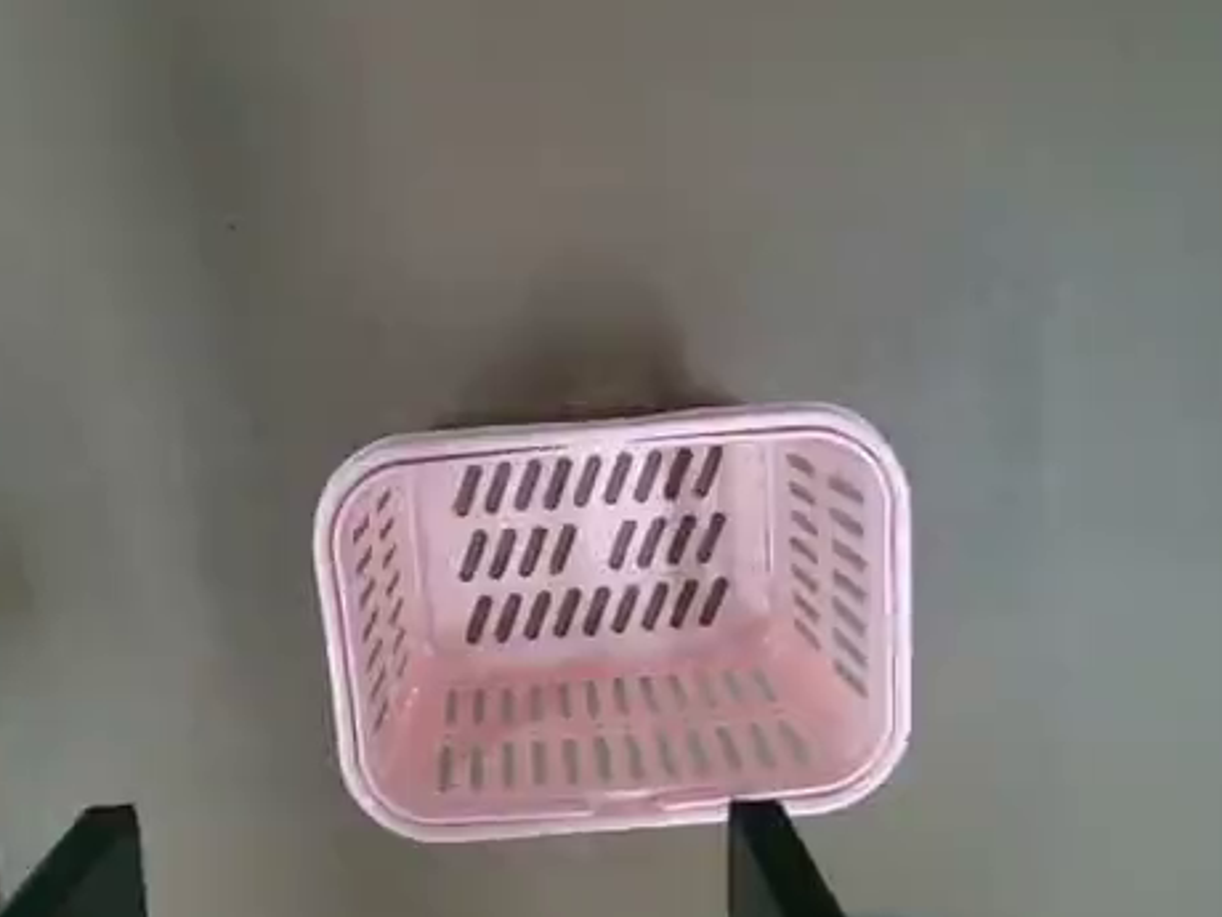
Q: How wide must the gripper open to fit around the basket? Give it in centimetres. Spell it out.
A: twenty-seven centimetres
Q: Give me the range from the camera to the basket. Give it in centimetres. Spell it out.
A: sixty-three centimetres
